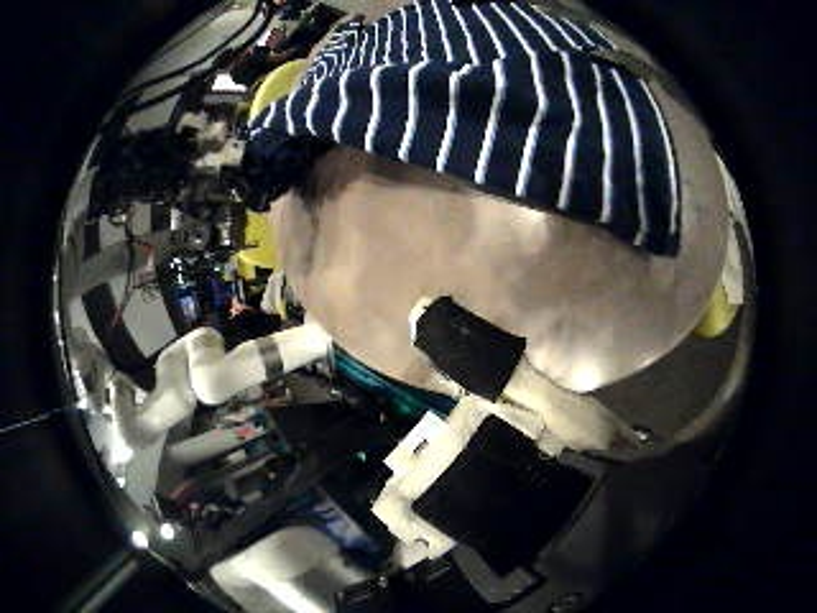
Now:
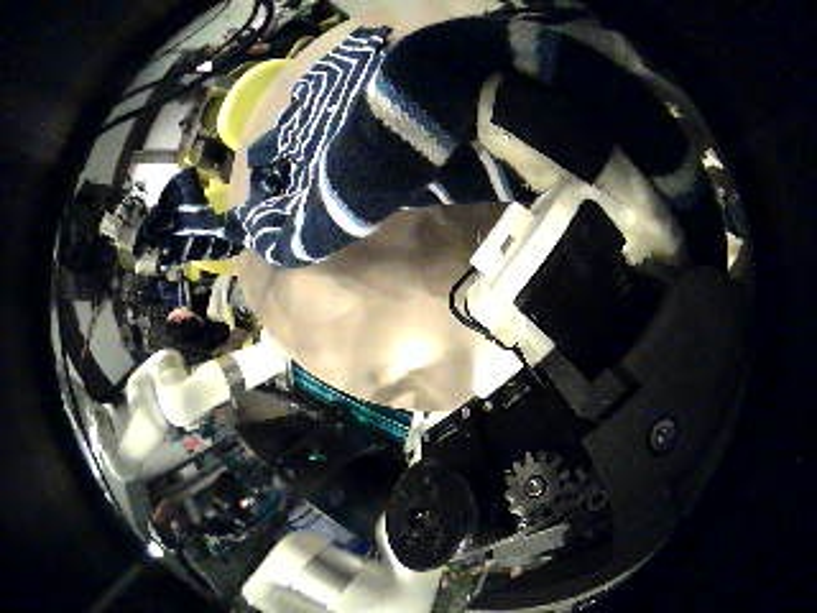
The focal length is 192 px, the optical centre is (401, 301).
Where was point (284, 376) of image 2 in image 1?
[325, 360]
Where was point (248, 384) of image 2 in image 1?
[287, 365]
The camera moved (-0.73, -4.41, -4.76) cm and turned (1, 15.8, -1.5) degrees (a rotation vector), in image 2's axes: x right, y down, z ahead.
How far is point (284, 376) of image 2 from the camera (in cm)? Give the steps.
In image 1: (325, 360)
Lens distortion: too large to triangulate
Depth ~ 44.4 cm
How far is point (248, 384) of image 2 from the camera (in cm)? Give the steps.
In image 1: (287, 365)
Lens distortion: too large to triangulate
Depth ~ 33.4 cm
